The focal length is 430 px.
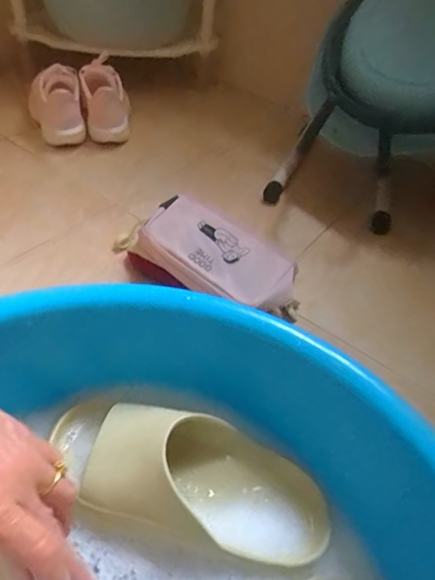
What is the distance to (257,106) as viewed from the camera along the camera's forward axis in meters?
1.060

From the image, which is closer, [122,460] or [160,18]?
[122,460]

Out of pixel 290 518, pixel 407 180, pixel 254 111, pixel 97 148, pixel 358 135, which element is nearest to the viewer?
pixel 290 518

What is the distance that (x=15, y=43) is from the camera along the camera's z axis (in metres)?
0.938

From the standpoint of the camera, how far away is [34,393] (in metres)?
0.384

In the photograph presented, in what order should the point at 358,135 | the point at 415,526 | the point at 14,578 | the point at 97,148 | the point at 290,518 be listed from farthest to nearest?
the point at 97,148 → the point at 358,135 → the point at 290,518 → the point at 415,526 → the point at 14,578

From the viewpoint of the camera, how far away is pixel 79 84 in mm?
823

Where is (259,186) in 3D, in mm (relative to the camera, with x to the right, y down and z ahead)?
(83, -205, 852)

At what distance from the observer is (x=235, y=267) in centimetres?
55.8

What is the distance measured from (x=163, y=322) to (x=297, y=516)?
0.618 feet

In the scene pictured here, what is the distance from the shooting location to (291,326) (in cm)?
35.0

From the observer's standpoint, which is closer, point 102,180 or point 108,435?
point 108,435

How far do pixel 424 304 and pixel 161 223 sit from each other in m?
0.437

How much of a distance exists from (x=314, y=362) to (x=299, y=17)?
776mm

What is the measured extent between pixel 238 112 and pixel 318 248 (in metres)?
0.526

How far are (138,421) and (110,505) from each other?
63 mm

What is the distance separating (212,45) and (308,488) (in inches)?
38.48

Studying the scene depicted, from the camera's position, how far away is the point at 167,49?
37.52 inches

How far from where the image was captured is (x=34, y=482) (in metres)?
0.259

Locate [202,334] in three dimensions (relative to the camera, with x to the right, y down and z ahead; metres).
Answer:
(-0.013, 0.038, 0.366)

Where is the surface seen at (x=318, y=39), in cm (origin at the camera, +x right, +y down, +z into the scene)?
(17.7, -44.1, 75.3)

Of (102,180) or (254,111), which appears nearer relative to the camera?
(102,180)

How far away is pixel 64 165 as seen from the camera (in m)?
0.775
